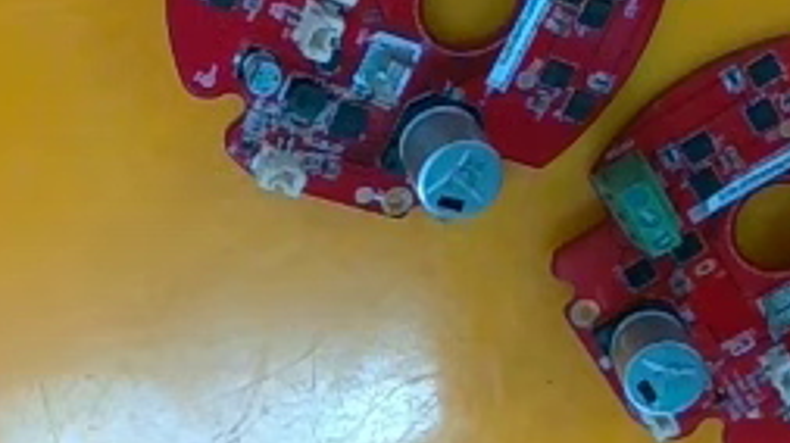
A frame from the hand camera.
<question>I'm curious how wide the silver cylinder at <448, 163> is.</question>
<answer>That'd be about 1.5 cm.</answer>
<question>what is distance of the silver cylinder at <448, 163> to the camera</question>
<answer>Around 21.5 cm.</answer>
